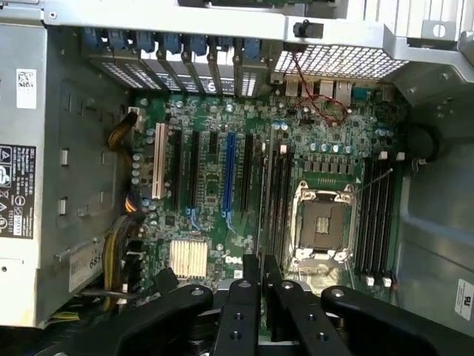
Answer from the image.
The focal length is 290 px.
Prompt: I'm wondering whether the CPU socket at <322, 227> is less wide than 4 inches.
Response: yes

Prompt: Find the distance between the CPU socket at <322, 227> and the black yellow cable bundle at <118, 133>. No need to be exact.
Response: Just about 10 inches.

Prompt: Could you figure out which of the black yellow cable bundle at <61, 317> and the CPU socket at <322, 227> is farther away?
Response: The CPU socket, by depth.

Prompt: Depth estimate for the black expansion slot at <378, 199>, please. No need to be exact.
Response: The black expansion slot at <378, 199> sits about 14 inches away.

